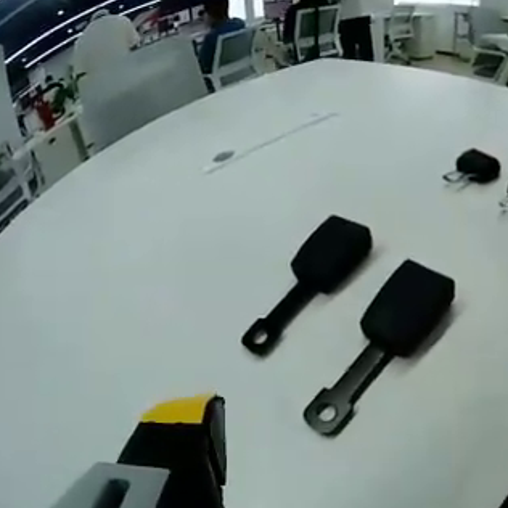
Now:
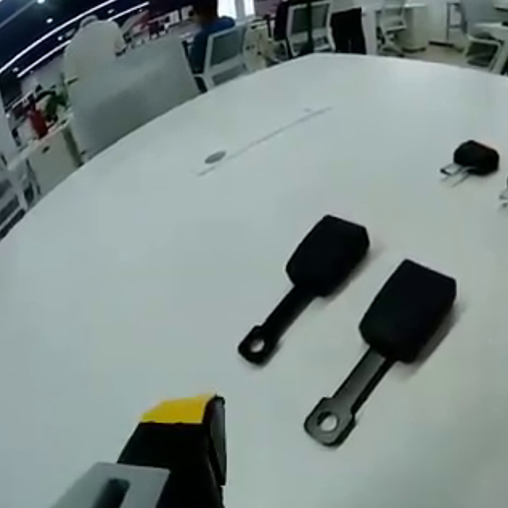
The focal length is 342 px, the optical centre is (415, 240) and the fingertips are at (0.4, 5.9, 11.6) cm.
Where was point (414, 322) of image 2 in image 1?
[413, 319]
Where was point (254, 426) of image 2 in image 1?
[255, 418]
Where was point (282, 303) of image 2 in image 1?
[285, 297]
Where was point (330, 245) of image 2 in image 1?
[334, 244]
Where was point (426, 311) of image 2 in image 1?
[425, 309]
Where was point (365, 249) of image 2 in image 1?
[368, 249]
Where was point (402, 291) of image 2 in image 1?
[402, 290]
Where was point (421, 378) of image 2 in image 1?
[419, 373]
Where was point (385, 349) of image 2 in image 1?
[384, 344]
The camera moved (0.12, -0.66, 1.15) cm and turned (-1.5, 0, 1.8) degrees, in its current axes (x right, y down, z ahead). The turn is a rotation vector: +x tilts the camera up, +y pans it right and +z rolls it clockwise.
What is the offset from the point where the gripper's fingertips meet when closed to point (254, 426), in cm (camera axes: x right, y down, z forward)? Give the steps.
In image 1: (255, 418)
Lens distortion: too large to triangulate
Depth ≈ 19.9 cm
Right of the camera ≈ -11.5 cm
Down from the camera ≈ 13.3 cm
Offset = (right, down, depth) - fingertips = (-11.5, 13.3, 19.9) - (0.4, 5.9, 11.6) = (-11.9, 7.4, 8.3) cm
Between the fingers? no
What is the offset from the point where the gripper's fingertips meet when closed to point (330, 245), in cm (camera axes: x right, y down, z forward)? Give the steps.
In image 1: (334, 244)
Lens distortion: small
Corrected for the turn = (334, 244) rotated by (1.5, 0, -1.8) degrees = (334, 238)
Shift in y = 238 - 245 = -7 px, too small to triangulate
Depth ≈ 29.6 cm
Right of the camera ≈ -7.6 cm
Down from the camera ≈ 0.4 cm
Offset = (right, down, depth) - fingertips = (-7.6, 0.4, 29.6) - (0.4, 5.9, 11.6) = (-8.0, -5.5, 18.0) cm
Between the fingers? no
